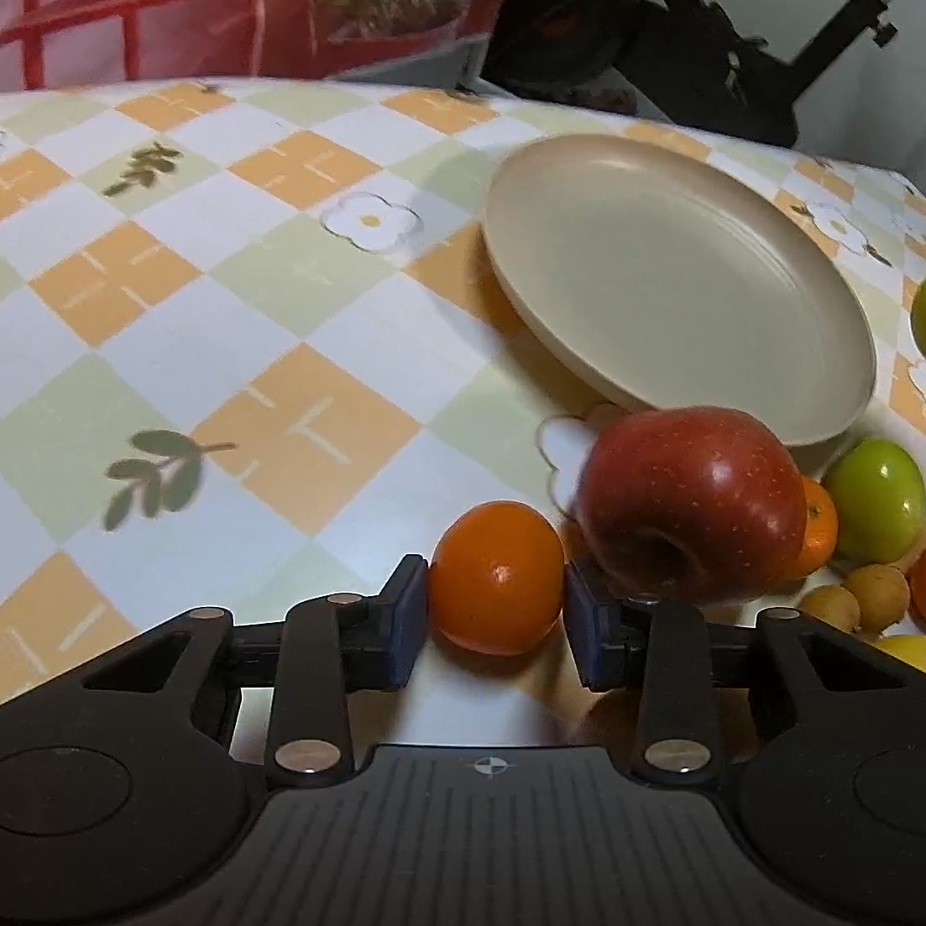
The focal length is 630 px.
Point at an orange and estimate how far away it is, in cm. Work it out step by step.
Location: (497, 569)
Edges: (490, 654), (501, 501)
Apparent size = sqrt((501 - 490)^2 + (654 - 501)^2) = 153 px
Physical size ≈ 3.8 cm
Depth = focal length * physical size / apparent size = 630 * 3.8 / 153 = 15.6 cm
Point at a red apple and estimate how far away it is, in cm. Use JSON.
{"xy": [688, 505], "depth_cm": 15.5}
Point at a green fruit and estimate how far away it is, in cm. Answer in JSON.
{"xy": [875, 486], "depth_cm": 19.5}
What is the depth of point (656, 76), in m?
1.13
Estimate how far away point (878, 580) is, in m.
0.19
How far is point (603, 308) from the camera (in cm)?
26.1
